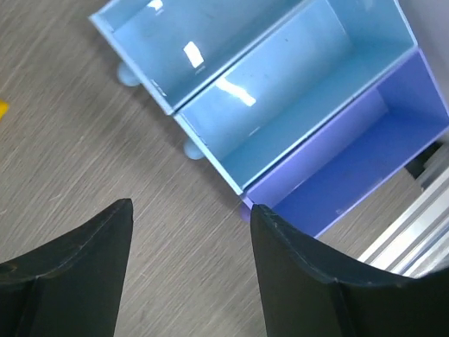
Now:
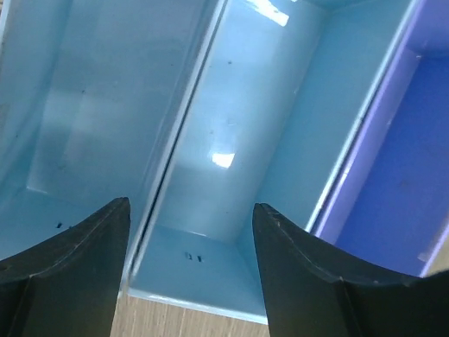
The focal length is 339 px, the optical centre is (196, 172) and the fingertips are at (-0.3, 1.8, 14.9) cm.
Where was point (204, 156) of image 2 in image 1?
[237, 89]
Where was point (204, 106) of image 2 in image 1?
[256, 57]
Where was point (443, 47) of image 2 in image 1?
[400, 105]
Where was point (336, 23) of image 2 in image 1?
[356, 55]
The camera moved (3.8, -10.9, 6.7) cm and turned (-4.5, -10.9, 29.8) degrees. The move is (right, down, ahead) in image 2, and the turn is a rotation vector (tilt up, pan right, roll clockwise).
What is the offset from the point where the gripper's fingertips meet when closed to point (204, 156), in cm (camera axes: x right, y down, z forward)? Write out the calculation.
Same point in image 1: (237, 89)
Lens distortion: small
Without the rotation = (237, 89) rotated by (4.5, 10.9, -29.8) degrees = (246, 31)
Shift in y = 31 - 156 = -125 px
Pixels from centre = 31 - 172 = -141 px
Depth = (focal length * move down - pixels from centre * move ahead) / shift = (339 * (-10.9) - (-141) * 6.7) / (-125) = (-3695.1 - (-944.7)) / (-125) = -2750.4 / (-125) = 22.0 cm
Right of the camera = (x - centre x) * depth / focal length = (204 - 196) * 22.0 / 339 = 0.5 cm
Down from the camera = (y - centre y) * depth / focal length = (156 - 172) * 22.0 / 339 = -1.0 cm
Offset = (right, down, depth) - fingertips = (0.5, -1.0, 22.0) - (-0.3, 1.8, 14.9) = (0.8, -2.8, 7.1) cm
Is that point where the fingertips would close? no
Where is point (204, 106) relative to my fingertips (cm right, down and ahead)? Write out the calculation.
Same point in image 1: (256, 57)
Lens distortion: small
Without the rotation = (256, 57) rotated by (4.5, 10.9, -29.8) degrees = (247, -10)
Shift in y = -10 - 106 = -116 px
Pixels from centre = -10 - 172 = -182 px
Depth = (focal length * move down - pixels from centre * move ahead) / shift = (339 * (-10.9) - (-182) * 6.7) / (-116) = (-3695.1 - (-1219.4)) / (-116) = -2475.7 / (-116) = 21.3 cm
Right of the camera = (x - centre x) * depth / focal length = (204 - 196) * 21.3 / 339 = 0.5 cm
Down from the camera = (y - centre y) * depth / focal length = (106 - 172) * 21.3 / 339 = -4.1 cm
Offset = (right, down, depth) - fingertips = (0.5, -4.1, 21.3) - (-0.3, 1.8, 14.9) = (0.8, -5.9, 6.4) cm
Is that point where the fingertips would close? no
